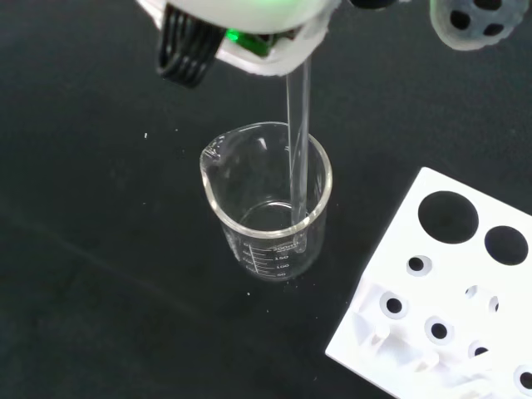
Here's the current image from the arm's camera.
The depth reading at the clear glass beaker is 0.308 meters.
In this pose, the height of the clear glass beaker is 0.096 meters.
